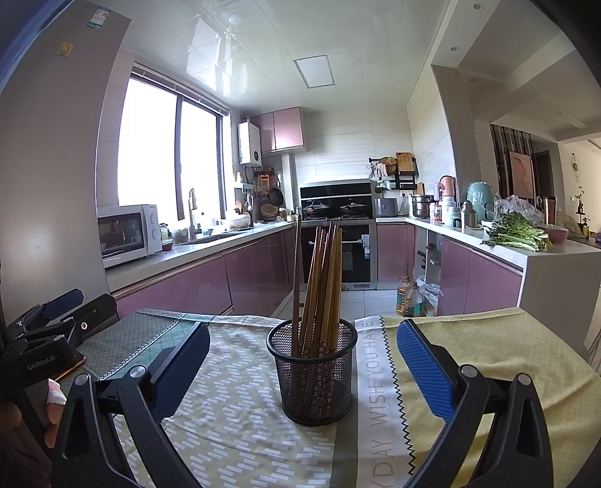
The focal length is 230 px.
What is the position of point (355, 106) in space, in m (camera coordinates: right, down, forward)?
(0.705, -2.000, 2.467)

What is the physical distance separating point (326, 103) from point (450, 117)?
5.337 feet

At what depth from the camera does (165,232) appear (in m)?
1.40

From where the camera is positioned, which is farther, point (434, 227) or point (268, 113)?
point (268, 113)

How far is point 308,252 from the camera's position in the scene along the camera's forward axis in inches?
100.49

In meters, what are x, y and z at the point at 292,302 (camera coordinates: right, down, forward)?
(-0.101, 0.446, 2.366)

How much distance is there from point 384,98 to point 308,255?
217.5cm

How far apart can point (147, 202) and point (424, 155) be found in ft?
8.96

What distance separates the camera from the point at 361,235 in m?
2.39

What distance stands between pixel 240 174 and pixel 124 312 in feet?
7.18

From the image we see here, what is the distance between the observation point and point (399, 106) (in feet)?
7.67

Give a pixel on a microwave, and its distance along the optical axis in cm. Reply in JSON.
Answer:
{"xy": [127, 233], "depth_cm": 79.4}

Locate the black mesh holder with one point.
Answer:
(313, 375)

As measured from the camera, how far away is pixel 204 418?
8.08 inches

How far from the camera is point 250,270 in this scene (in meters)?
1.58

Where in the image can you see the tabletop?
[507, 348]

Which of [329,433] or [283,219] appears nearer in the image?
[329,433]

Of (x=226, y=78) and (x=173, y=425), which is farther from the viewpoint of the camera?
(x=226, y=78)

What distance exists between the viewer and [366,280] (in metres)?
2.49

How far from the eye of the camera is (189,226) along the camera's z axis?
1.58 m
